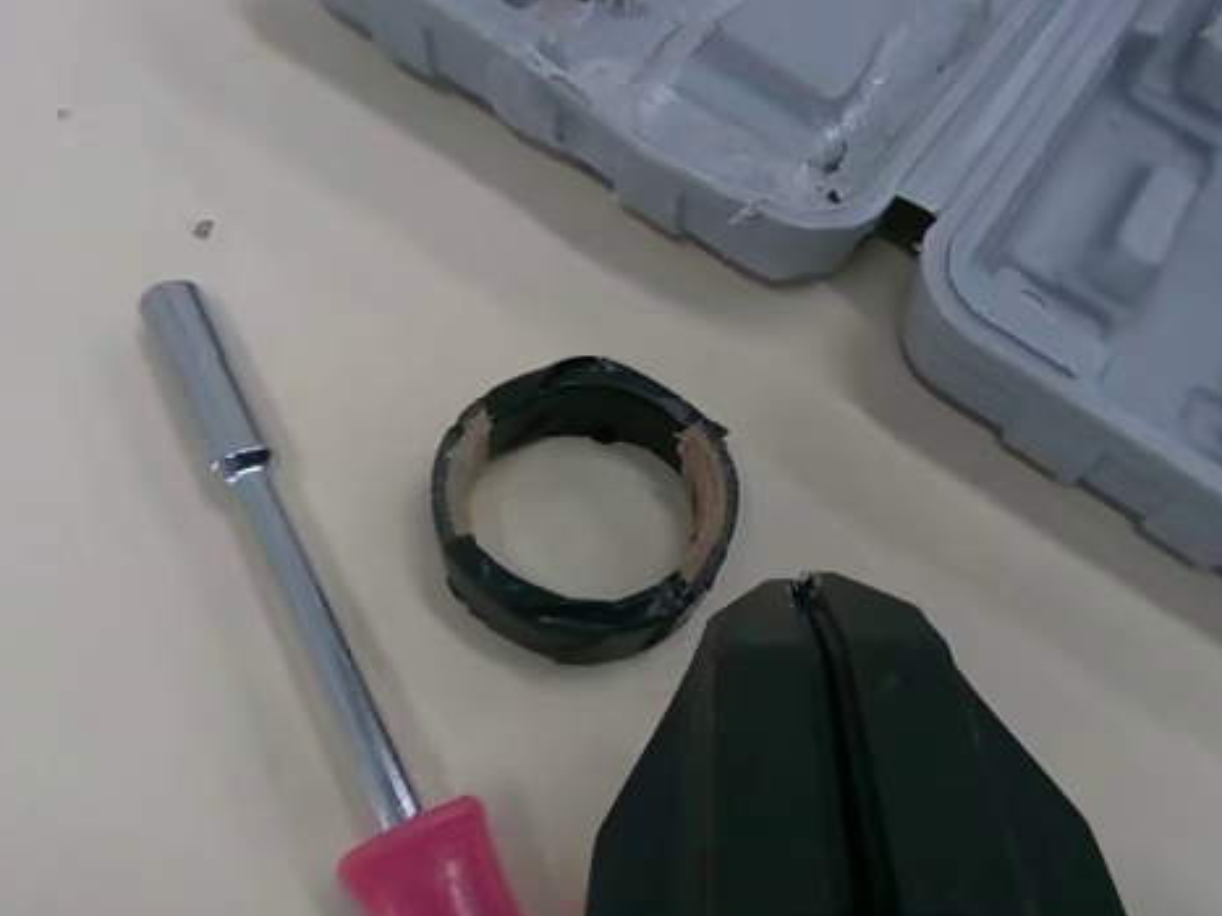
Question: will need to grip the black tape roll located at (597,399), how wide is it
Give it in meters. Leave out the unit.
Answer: 0.041

